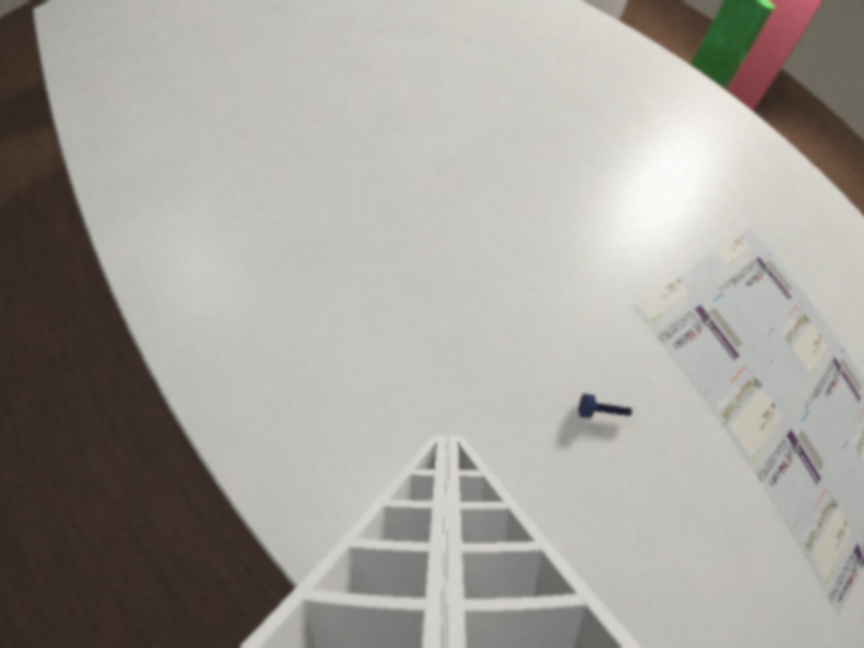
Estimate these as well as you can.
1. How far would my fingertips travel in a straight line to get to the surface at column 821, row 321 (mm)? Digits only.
410
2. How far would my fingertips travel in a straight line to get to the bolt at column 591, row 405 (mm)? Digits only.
121
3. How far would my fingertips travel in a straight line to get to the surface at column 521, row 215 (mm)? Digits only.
220
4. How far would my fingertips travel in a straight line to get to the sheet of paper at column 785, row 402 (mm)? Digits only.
294
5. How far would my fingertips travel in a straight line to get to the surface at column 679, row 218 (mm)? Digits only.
325
